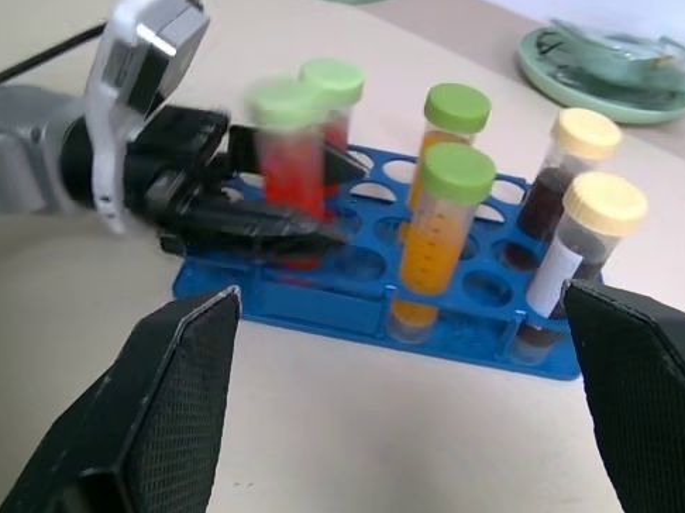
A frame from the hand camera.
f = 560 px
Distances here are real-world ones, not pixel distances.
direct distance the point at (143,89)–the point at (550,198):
21.7 centimeters
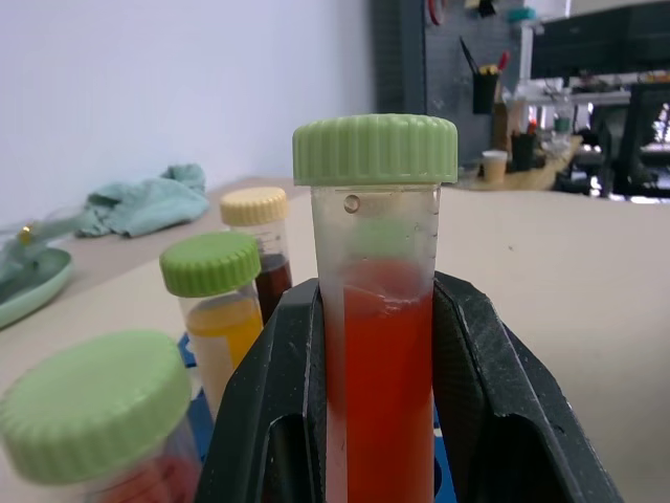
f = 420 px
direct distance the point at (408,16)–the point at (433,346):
105.5 centimeters
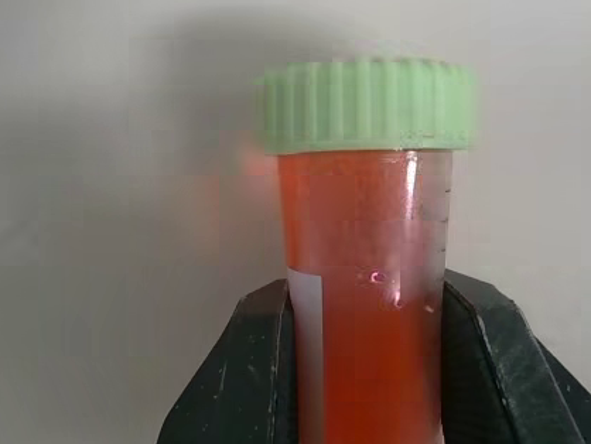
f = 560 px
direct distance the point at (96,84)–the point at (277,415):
6.9 centimeters
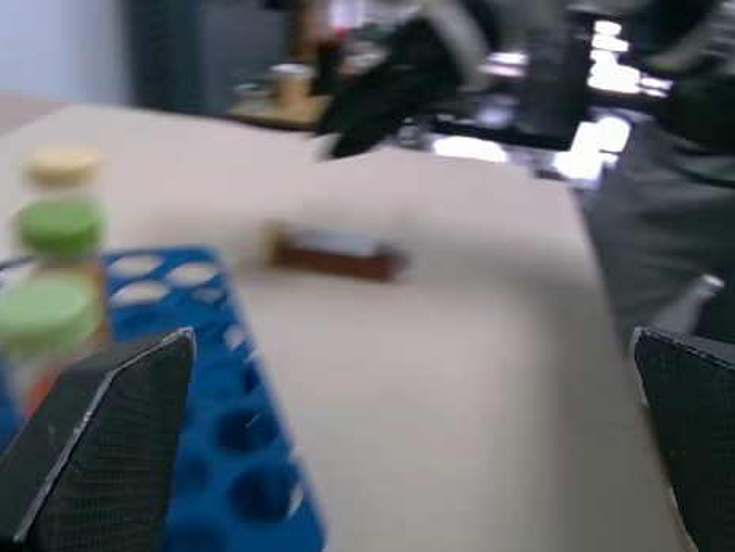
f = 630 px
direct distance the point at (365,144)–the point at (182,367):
37.5 centimeters
